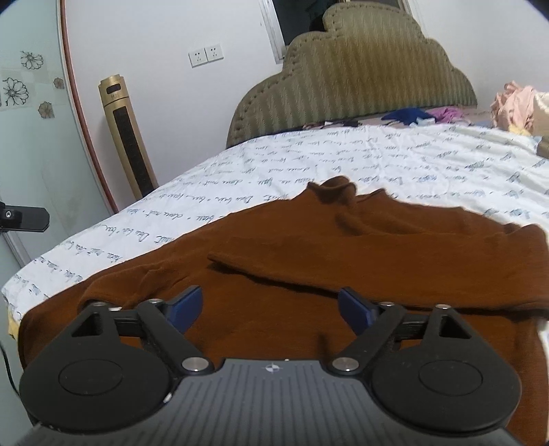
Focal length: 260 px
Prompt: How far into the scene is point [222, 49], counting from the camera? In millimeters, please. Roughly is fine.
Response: 1092

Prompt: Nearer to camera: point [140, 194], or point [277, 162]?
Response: point [277, 162]

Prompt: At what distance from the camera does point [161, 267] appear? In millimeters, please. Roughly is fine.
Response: 285

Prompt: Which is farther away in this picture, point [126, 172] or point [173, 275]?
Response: point [126, 172]

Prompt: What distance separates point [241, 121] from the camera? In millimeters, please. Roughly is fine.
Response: 1238

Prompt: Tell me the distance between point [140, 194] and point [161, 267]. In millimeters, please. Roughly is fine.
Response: 953

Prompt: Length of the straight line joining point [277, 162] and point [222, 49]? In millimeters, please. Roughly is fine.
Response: 980

